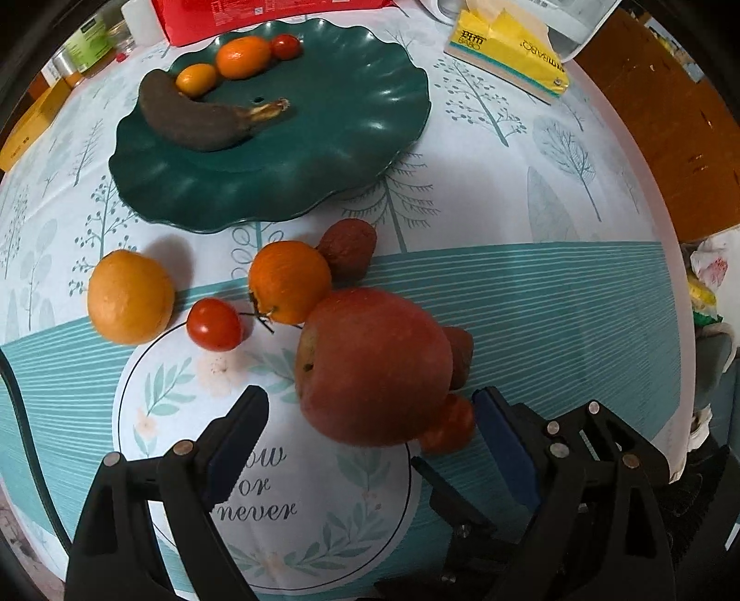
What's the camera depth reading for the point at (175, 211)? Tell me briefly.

123 millimeters.

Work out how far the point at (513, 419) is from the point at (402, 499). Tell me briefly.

Looks like 100 millimeters.

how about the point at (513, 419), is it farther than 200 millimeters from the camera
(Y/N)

N

